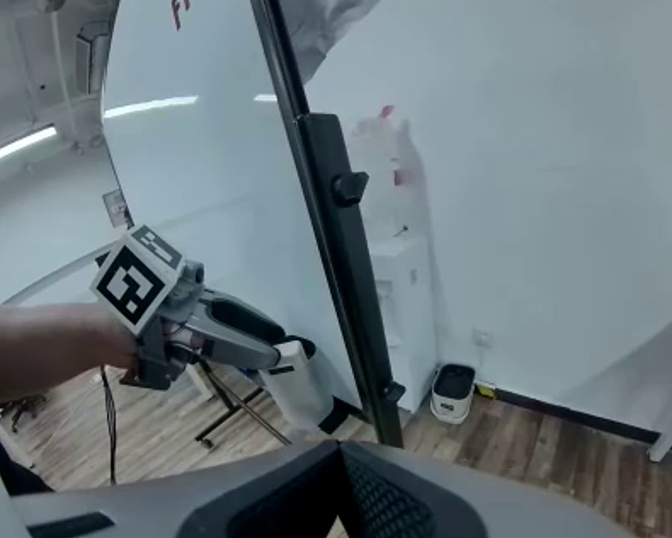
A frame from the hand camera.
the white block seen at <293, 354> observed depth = 0.27 m
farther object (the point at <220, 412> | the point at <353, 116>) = the point at <220, 412>
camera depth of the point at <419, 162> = 1.00 m
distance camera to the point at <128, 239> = 0.19 m
